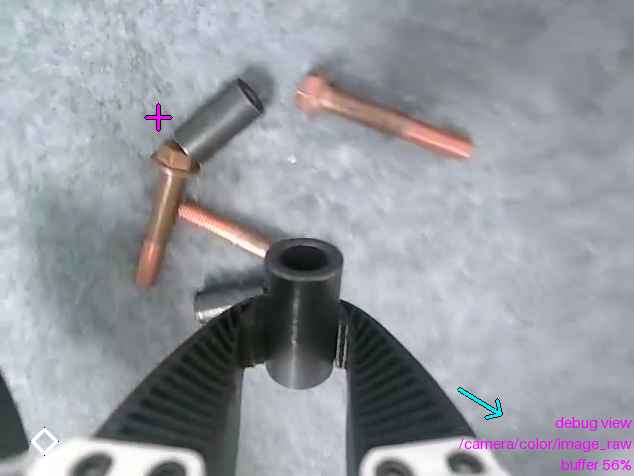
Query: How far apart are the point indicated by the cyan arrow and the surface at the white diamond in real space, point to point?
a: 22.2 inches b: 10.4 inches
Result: b
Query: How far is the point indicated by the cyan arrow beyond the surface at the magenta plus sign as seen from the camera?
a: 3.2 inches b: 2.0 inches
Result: b
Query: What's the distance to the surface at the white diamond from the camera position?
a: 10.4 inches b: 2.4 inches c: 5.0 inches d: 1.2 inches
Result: a
